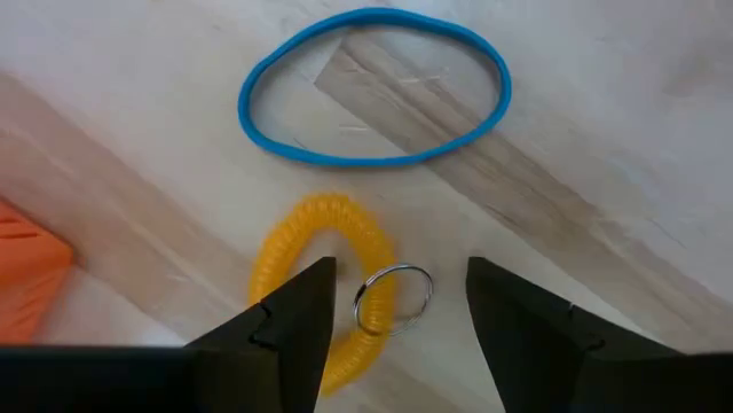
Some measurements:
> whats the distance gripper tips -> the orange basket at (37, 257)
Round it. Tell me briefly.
Roughly 10 centimeters.
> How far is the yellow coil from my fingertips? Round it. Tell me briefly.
My estimate: 3 centimeters.
